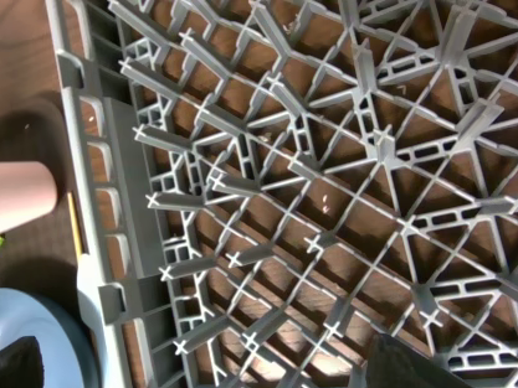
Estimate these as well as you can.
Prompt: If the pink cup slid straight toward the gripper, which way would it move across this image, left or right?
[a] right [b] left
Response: a

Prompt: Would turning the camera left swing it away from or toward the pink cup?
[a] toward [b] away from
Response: a

